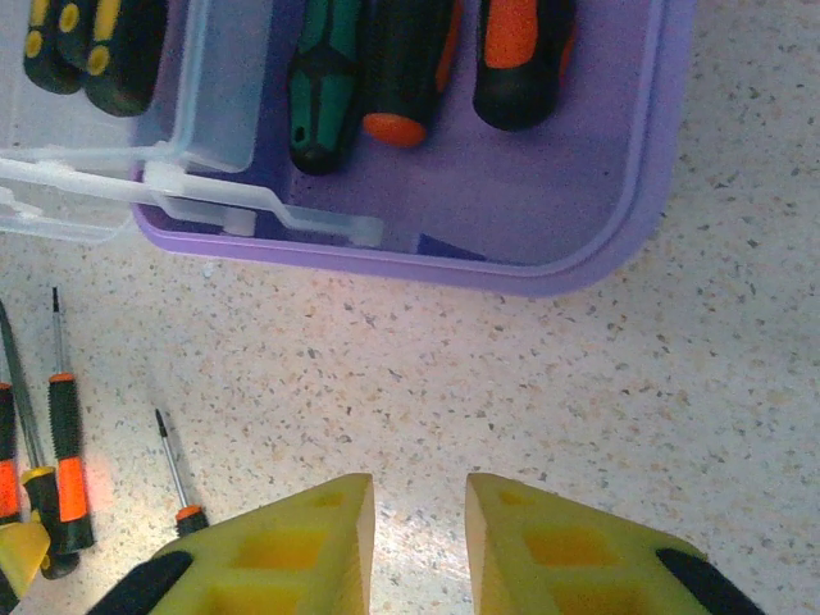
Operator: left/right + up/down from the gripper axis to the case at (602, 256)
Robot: 3.6cm right, 3.8cm up
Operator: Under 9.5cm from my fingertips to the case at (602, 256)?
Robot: yes
